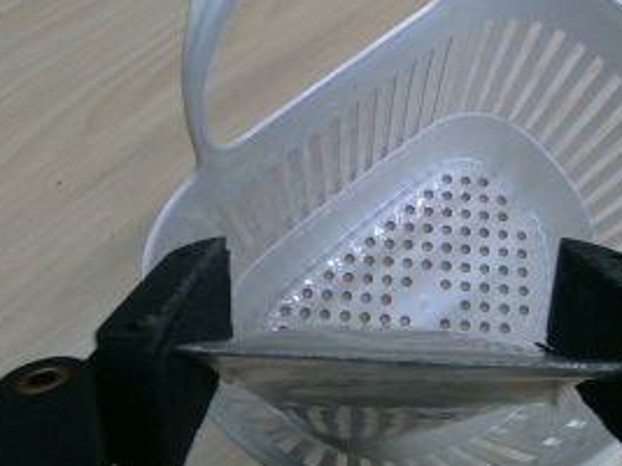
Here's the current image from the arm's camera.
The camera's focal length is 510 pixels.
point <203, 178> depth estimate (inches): 5.1
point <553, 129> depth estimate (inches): 7.5
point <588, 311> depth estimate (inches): 3.4
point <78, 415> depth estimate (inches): 2.4
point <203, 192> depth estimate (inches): 5.3
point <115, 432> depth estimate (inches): 2.8
